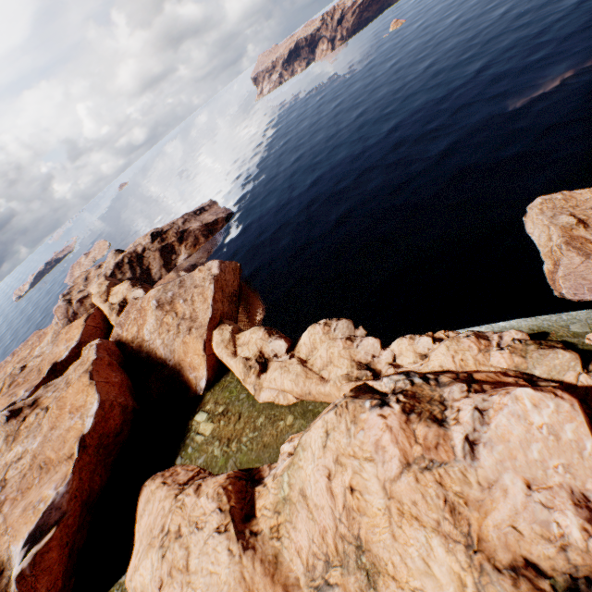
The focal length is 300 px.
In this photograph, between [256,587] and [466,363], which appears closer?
[256,587]

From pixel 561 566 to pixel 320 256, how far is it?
135 feet

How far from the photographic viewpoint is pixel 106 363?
44.5 meters

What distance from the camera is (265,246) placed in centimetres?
6141

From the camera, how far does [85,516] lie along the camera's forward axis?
30547 mm

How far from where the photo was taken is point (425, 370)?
81.4 feet

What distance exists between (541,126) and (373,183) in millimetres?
24325

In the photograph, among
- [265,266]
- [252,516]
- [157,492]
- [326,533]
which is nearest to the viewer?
[326,533]

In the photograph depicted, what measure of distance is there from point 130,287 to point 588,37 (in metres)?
96.9

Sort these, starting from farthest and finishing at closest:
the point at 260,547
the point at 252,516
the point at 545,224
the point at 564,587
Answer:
the point at 545,224 > the point at 252,516 > the point at 260,547 > the point at 564,587

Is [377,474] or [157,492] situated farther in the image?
[157,492]

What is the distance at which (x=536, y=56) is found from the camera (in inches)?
2084

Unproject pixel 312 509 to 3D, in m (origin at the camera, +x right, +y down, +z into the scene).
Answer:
(1.06, 13.90, 19.30)

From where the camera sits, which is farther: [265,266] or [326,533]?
[265,266]

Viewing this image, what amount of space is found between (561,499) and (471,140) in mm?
50491

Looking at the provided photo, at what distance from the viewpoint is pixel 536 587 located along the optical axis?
43.6 ft

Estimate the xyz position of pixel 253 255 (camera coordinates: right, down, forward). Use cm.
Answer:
(-876, -838, 6162)

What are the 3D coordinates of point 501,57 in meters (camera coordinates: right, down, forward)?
(41.07, -47.53, 59.06)

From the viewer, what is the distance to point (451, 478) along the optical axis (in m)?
16.6

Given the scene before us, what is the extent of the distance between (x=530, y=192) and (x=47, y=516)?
6101cm

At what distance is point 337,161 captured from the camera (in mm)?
68938

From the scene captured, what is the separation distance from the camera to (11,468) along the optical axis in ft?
117

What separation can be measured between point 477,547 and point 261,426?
20845 mm
